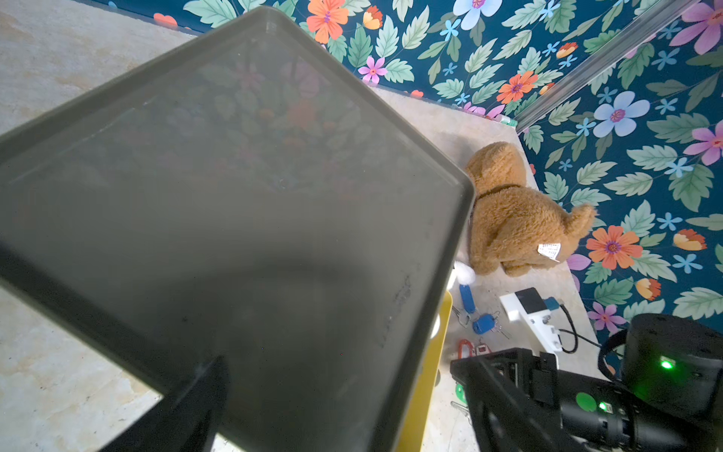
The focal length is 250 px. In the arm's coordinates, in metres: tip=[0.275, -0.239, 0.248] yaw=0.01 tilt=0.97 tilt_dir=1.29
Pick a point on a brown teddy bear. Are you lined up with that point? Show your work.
Brown teddy bear: pixel (518, 220)
Going straight down, the gripper lands at: (326, 366)
Error right in the image ≈ 0.339 m
Error up in the image ≈ 0.181 m
Image right, in the arm's axes = (cos(yaw), sin(yaw)) = (cos(0.01), sin(0.01)) = (1.000, 0.010)
Image up, in the arm's axes = (-sin(yaw), cos(yaw)) = (-0.010, 1.000)
Move = error right × image right + error up × image up = 0.339 × (1.000, 0.010) + 0.181 × (-0.010, 1.000) = (0.337, 0.184) m
Goal = tip + move = (0.275, -0.239) + (0.337, 0.184) = (0.612, -0.055) m
Length of the move = √(0.337² + 0.184²) = 0.384 m
Lined up (within 0.02 m)? 0.384 ≥ 0.02, so no
